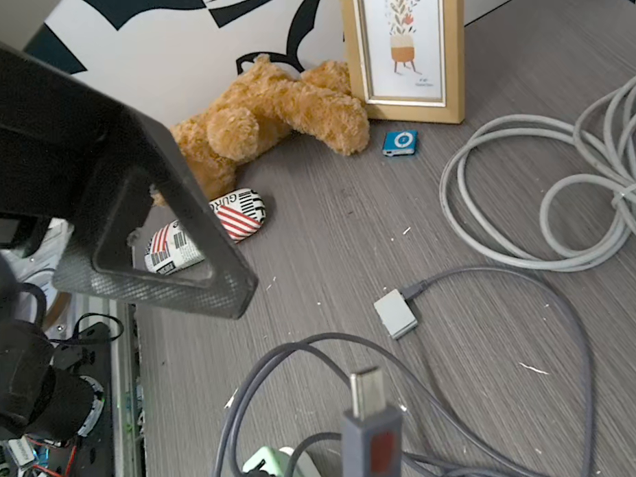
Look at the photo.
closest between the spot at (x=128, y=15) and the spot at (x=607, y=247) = the spot at (x=607, y=247)
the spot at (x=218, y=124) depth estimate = 54.3 centimeters
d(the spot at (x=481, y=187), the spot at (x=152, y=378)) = 41.2 centimeters
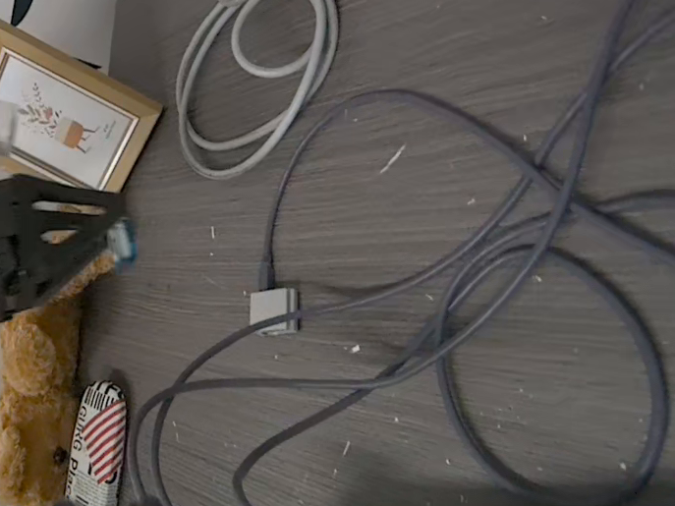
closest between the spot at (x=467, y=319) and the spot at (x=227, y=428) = the spot at (x=467, y=319)
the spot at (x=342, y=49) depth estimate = 50.0 centimeters
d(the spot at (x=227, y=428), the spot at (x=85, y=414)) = 17.7 centimeters
